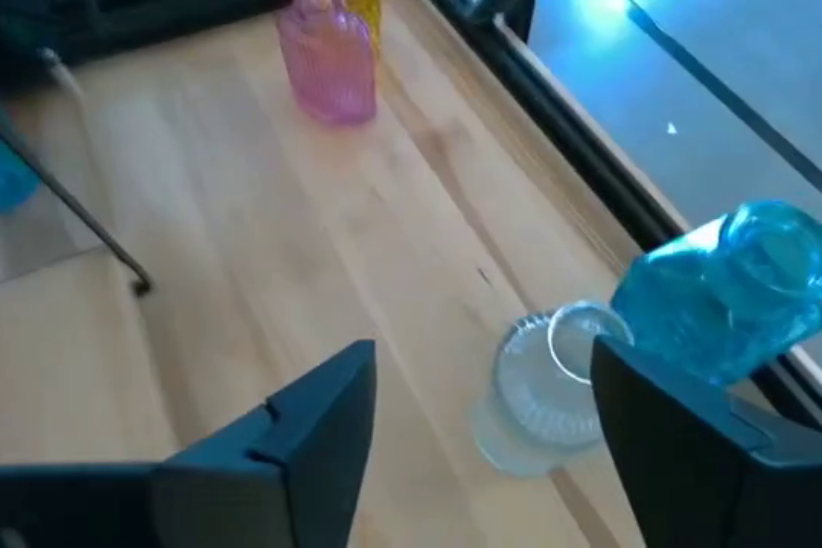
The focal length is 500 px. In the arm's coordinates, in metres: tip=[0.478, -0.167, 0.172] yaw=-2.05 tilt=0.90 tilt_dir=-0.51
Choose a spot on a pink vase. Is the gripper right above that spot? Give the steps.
Pink vase: at (326, 43)
Spot straight below the gripper: (447, 485)
Gap right in the picture ≈ -0.084 m
Gap up in the picture ≈ 0.270 m
Picture right, in the arm's axes = (cos(yaw), sin(yaw)) = (cos(-2.05), sin(-2.05)) = (-0.461, -0.887)
Picture up, in the arm's axes = (-sin(yaw), cos(yaw)) = (0.887, -0.461)
Move = gap right × picture right + gap up × picture up = -0.084 × (-0.461, -0.887) + 0.270 × (0.887, -0.461) = (0.278, -0.050) m
New position = tip + move = (0.478, -0.167) + (0.278, -0.050) = (0.756, -0.217) m
Length of the move = √(0.278² + (-0.050)²) = 0.282 m
Lined up (within 0.02 m)? 0.282 ≥ 0.02, so no
